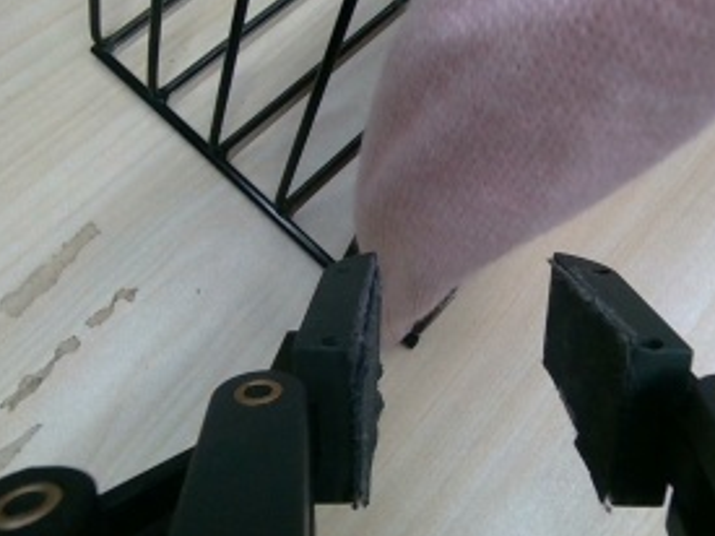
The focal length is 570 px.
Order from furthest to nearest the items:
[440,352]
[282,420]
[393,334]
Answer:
[440,352] → [393,334] → [282,420]

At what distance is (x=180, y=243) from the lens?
203mm

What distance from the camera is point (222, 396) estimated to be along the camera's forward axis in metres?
0.072

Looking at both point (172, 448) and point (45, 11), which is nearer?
point (172, 448)

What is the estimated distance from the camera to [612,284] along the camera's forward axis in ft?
0.293

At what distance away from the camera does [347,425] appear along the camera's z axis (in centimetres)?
7.7

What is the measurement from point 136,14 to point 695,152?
0.754 feet

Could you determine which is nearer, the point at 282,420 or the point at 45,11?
the point at 282,420

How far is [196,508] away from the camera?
5.4cm

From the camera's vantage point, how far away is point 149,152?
0.214 metres

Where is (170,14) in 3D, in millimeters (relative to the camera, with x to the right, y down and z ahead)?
(-74, -101, 233)

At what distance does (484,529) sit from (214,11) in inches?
8.59

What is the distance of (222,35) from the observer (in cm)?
23.0

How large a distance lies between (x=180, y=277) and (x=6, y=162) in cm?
7.8

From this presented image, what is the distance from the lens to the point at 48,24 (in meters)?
0.231

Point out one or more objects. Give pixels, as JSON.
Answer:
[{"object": "pink cloth", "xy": [568, 97]}]

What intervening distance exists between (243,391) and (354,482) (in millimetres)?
22

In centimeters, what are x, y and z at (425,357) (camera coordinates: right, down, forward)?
(2.4, 3.1, 19.2)
